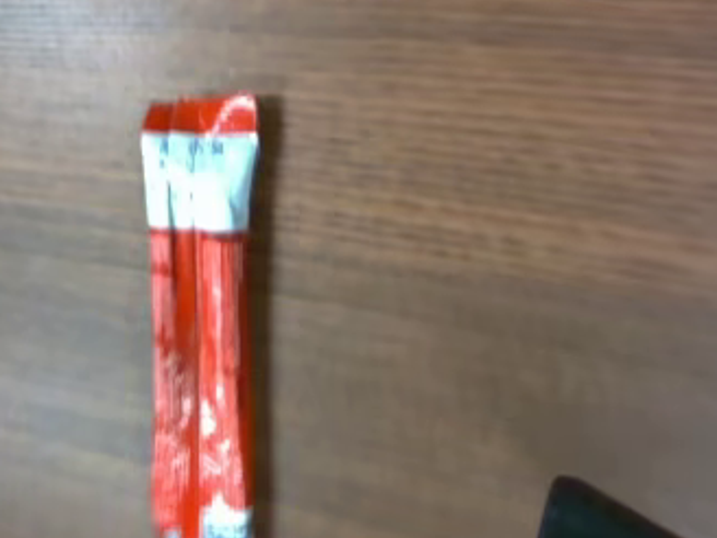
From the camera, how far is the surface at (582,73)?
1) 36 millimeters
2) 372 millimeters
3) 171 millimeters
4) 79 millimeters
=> 3)
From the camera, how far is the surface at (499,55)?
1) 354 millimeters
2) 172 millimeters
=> 2)
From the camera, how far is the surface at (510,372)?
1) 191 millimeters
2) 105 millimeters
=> 1)
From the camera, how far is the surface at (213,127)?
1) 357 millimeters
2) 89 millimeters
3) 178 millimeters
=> 3)
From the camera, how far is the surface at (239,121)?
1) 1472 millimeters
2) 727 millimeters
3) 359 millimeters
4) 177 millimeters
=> 4)
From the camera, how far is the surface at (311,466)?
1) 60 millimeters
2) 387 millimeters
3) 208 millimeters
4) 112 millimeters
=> 3)
